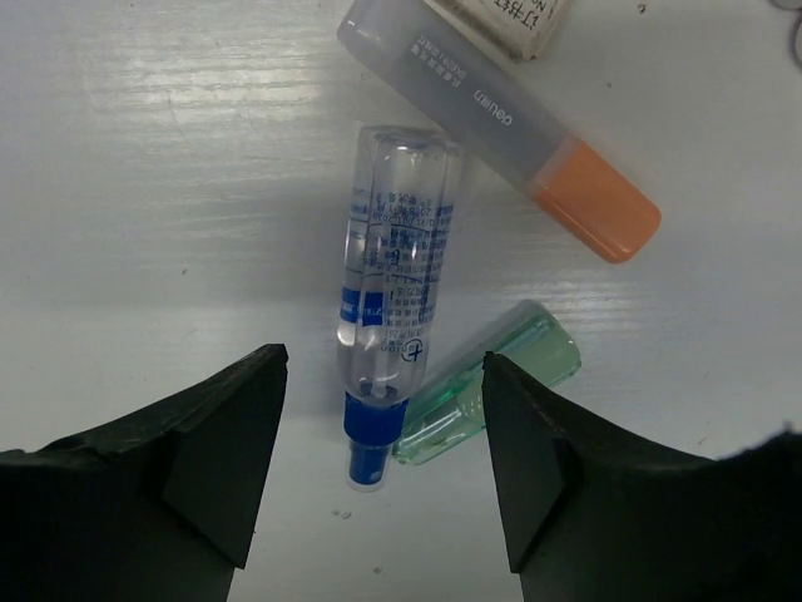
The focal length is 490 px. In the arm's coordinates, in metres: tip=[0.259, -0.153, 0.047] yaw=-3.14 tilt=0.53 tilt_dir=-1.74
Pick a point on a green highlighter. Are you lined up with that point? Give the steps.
Green highlighter: at (454, 409)
Going straight down, the gripper lands at: (379, 346)
Gap right in the image ≈ 0.030 m
Gap up in the image ≈ -0.037 m
Image right, in the arm's axes = (cos(yaw), sin(yaw)) = (cos(-3.14), sin(-3.14)) = (-1.000, -0.002)
Image up, in the arm's axes = (-sin(yaw), cos(yaw)) = (0.002, -1.000)
Move = gap right × image right + gap up × image up = 0.030 × (-1.000, -0.002) + (-0.037) × (0.002, -1.000) = (-0.030, 0.037) m
Target = tip + move = (0.259, -0.153) + (-0.030, 0.037) = (0.229, -0.116) m
Distance to move = √((-0.030)² + 0.037²) = 0.048 m
Lined up (within 0.02 m)? 0.048 ≥ 0.02, so no
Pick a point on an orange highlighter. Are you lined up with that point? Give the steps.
Orange highlighter: at (526, 138)
Going straight down, the gripper lands at: (379, 346)
Gap right in the image ≈ 0.046 m
Gap up in the image ≈ 0.064 m
Image right, in the arm's axes = (cos(yaw), sin(yaw)) = (cos(-3.14), sin(-3.14)) = (-1.000, -0.002)
Image up, in the arm's axes = (-sin(yaw), cos(yaw)) = (0.002, -1.000)
Move = gap right × image right + gap up × image up = 0.046 × (-1.000, -0.002) + 0.064 × (0.002, -1.000) = (-0.046, -0.064) m
Target = tip + move = (0.259, -0.153) + (-0.046, -0.064) = (0.213, -0.217) m
Distance to move = √((-0.046)² + (-0.064)²) = 0.079 m
Lined up (within 0.02 m)? 0.079 ≥ 0.02, so no
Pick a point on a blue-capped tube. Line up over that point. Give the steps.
Blue-capped tube: at (395, 276)
Going straight down, the gripper lands at: (379, 346)
Gap right in the image ≈ 0.005 m
Gap up in the image ≈ 0.024 m
Image right, in the arm's axes = (cos(yaw), sin(yaw)) = (cos(-3.14), sin(-3.14)) = (-1.000, -0.002)
Image up, in the arm's axes = (-sin(yaw), cos(yaw)) = (0.002, -1.000)
Move = gap right × image right + gap up × image up = 0.005 × (-1.000, -0.002) + 0.024 × (0.002, -1.000) = (-0.005, -0.024) m
Target = tip + move = (0.259, -0.153) + (-0.005, -0.024) = (0.254, -0.177) m
Distance to move = √((-0.005)² + (-0.024)²) = 0.025 m
Lined up before the move (within 0.02 m)? 0.025 ≥ 0.02, so no
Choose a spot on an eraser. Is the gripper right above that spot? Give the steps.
Eraser: at (501, 19)
Going straight down, the gripper lands at: (379, 346)
Gap right in the image ≈ 0.035 m
Gap up in the image ≈ 0.095 m
Image right, in the arm's axes = (cos(yaw), sin(yaw)) = (cos(-3.14), sin(-3.14)) = (-1.000, -0.002)
Image up, in the arm's axes = (-sin(yaw), cos(yaw)) = (0.002, -1.000)
Move = gap right × image right + gap up × image up = 0.035 × (-1.000, -0.002) + 0.095 × (0.002, -1.000) = (-0.035, -0.095) m
Target = tip + move = (0.259, -0.153) + (-0.035, -0.095) = (0.224, -0.248) m
Distance to move = √((-0.035)² + (-0.095)²) = 0.101 m
Lined up (within 0.02 m)? 0.101 ≥ 0.02, so no
